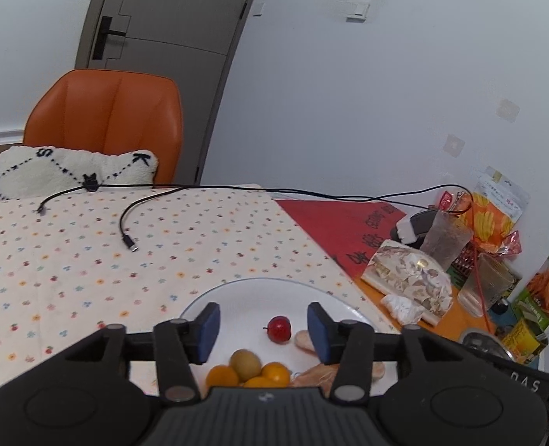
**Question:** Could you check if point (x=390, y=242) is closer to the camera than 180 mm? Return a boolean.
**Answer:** False

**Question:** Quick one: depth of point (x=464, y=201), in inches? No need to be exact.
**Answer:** I'd say 25 in.

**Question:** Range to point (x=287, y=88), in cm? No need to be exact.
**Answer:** About 117 cm from the camera.

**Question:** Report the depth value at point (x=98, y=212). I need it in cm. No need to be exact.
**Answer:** Roughly 34 cm from the viewpoint.

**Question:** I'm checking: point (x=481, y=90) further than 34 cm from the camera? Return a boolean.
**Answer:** True

